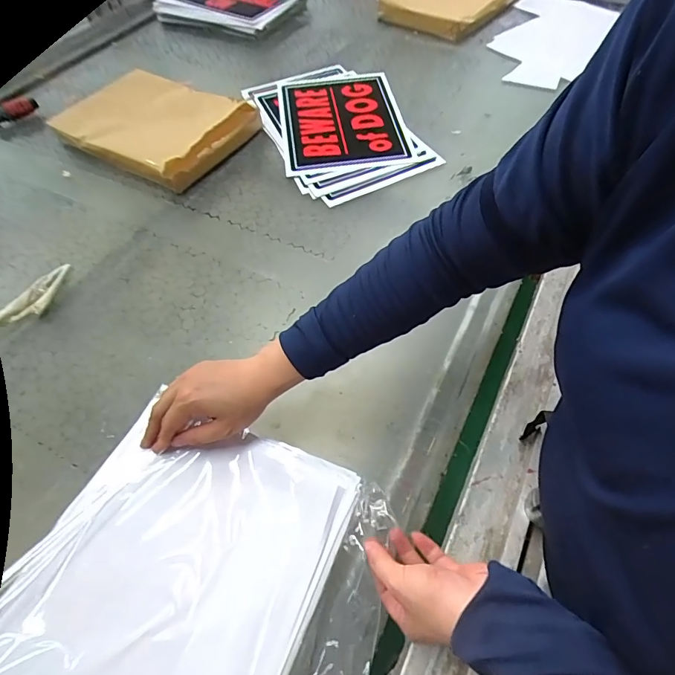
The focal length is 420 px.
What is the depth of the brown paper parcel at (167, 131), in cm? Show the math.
Endpoints: (48, 122), (260, 126)
True size ≈ 43.0 cm
Size in pixels = sqrt((260 - 48)^2 + (126 - 122)^2) = 212 px
Depth = focal length * true size / size in pixels = 420 * 43.0 / 212 = 85.2 cm
